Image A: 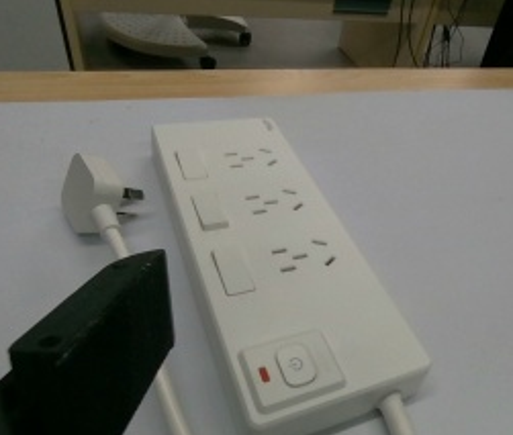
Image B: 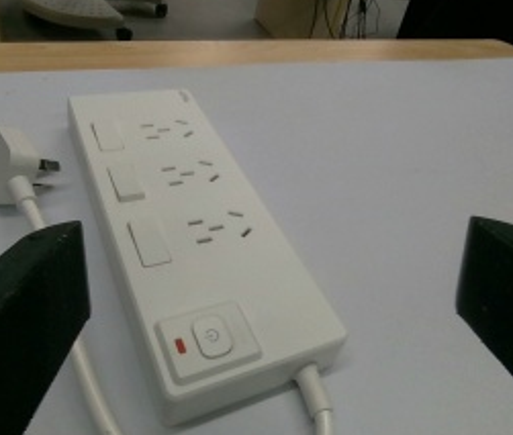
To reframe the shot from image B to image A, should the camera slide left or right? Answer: left
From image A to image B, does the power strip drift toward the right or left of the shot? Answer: left
